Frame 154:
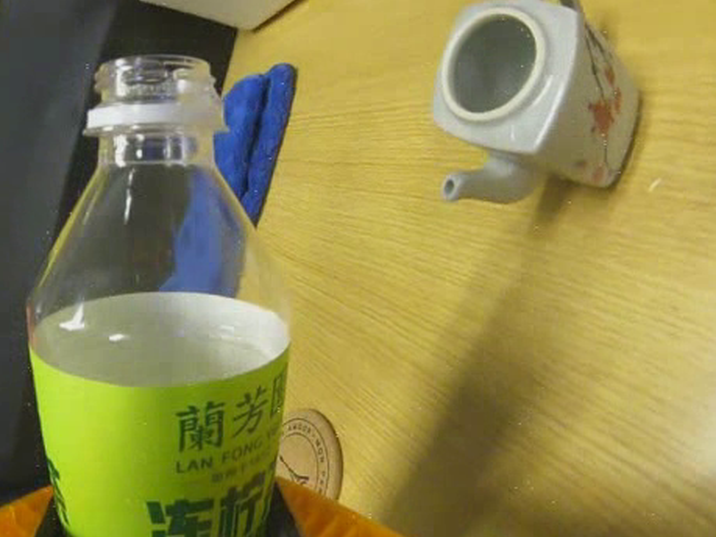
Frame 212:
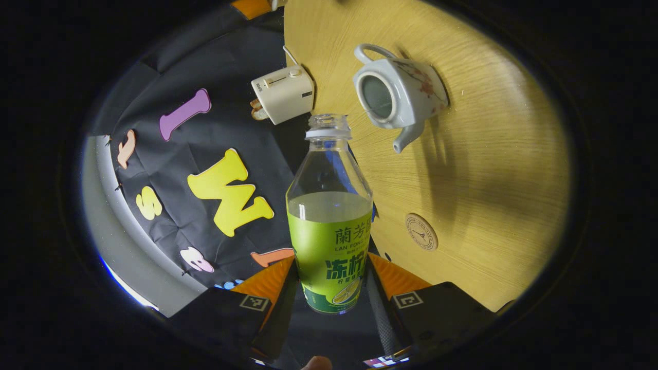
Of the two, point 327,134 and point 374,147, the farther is point 374,147.
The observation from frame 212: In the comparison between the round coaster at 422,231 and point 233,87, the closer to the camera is the round coaster at 422,231.
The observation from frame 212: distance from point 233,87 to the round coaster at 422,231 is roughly 81 cm
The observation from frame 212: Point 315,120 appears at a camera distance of 9 cm.
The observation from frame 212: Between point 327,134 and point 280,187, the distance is 53 cm.
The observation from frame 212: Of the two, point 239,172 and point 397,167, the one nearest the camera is point 397,167.
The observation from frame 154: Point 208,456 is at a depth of 8 cm.
